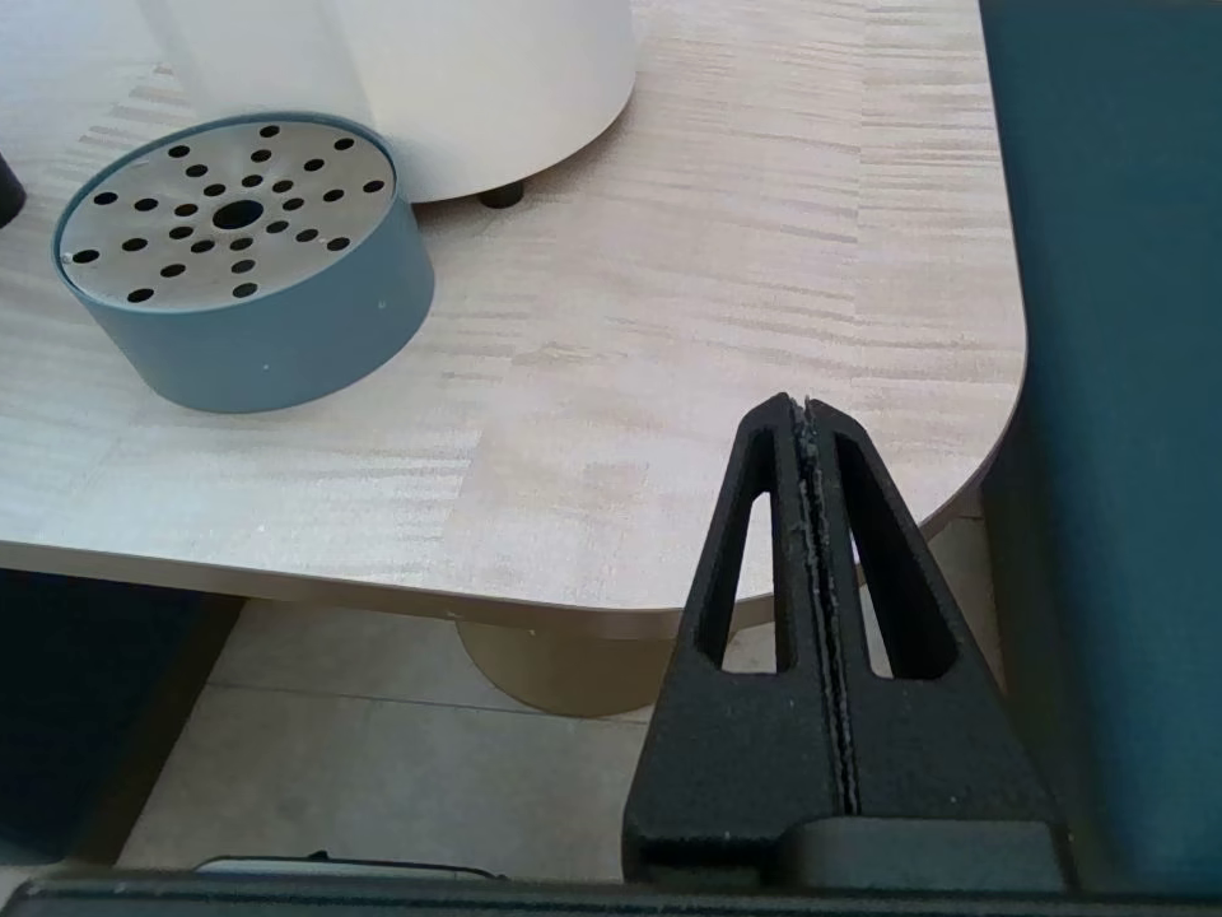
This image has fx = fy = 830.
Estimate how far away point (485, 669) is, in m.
1.037
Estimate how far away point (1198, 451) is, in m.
0.678
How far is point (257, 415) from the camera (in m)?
0.304
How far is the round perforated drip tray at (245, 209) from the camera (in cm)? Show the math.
True size ≈ 11.7 cm
Opposite edges: (59, 252), (393, 175)
Apparent size = √((393 − 59)² + (252 − 175)²) = 343 px
Distance = focal length × true size / apparent size = 830 × 11.7 / 343 = 28.3 cm
